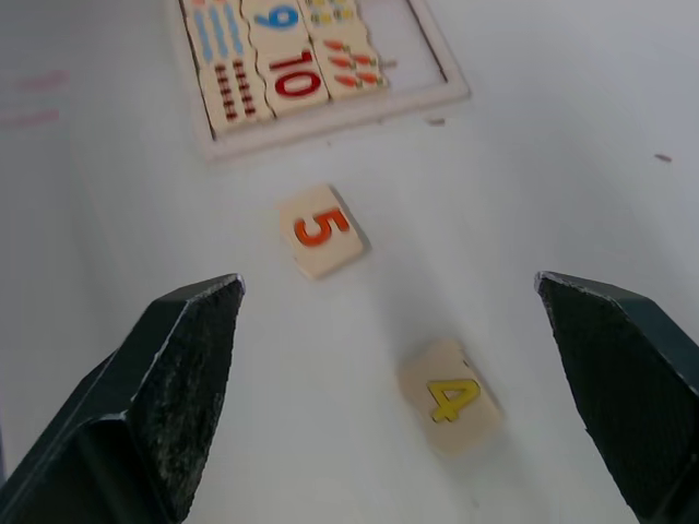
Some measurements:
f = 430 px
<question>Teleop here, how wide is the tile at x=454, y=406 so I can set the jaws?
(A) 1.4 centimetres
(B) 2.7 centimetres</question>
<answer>B</answer>
